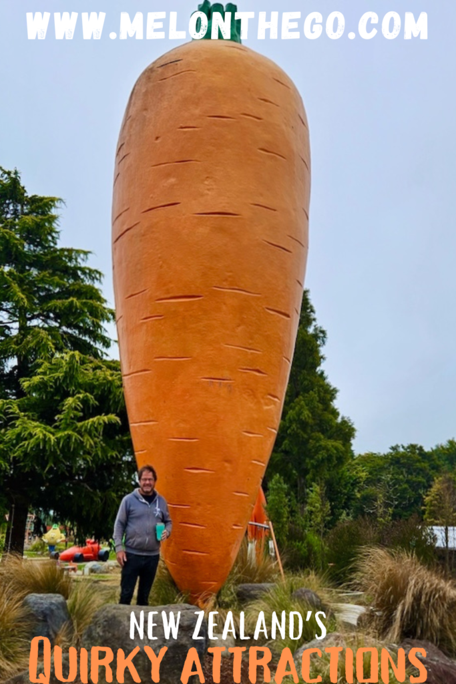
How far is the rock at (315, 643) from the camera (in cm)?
350.0
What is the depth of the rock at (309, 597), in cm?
467.2
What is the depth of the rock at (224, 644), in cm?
400.8
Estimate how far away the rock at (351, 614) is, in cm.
526.0
